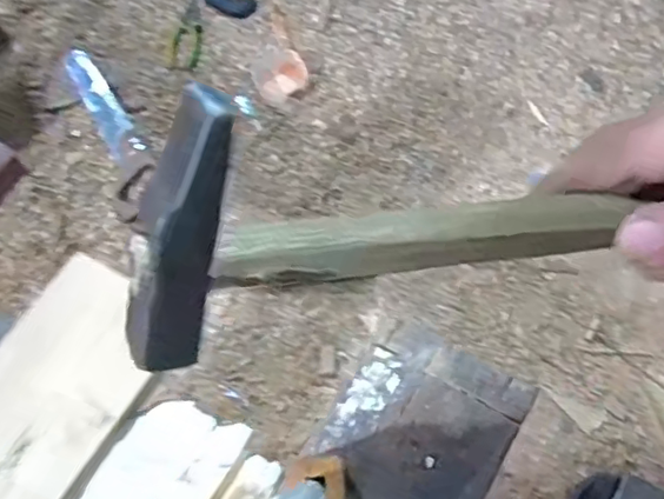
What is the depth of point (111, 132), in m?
1.246
